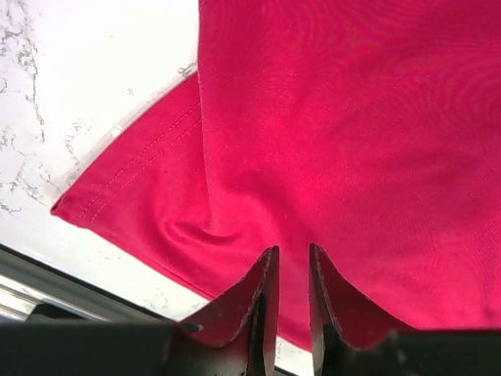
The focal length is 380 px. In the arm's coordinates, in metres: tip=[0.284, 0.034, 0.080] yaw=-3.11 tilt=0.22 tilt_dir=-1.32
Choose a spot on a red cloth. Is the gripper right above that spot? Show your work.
Red cloth: at (404, 121)
Spot straight below the gripper: (299, 161)
Offset right in the picture: about 0.051 m
Offset up in the picture: about 0.024 m
Picture right, in the arm's axes = (cos(yaw), sin(yaw)) = (cos(-3.11), sin(-3.11)) = (-1.000, -0.032)
Picture up, in the arm's axes = (-sin(yaw), cos(yaw)) = (0.032, -1.000)
Move = offset right * picture right + offset up * picture up = 0.051 * (-1.000, -0.032) + 0.024 * (0.032, -1.000) = (-0.050, -0.026) m
New position = tip + move = (0.284, 0.034) + (-0.050, -0.026) = (0.234, 0.008) m
Distance to move = sqrt((-0.050)^2 + (-0.026)^2) = 0.056 m
Lined up (within 0.02 m)? 0.056 >= 0.02, so no
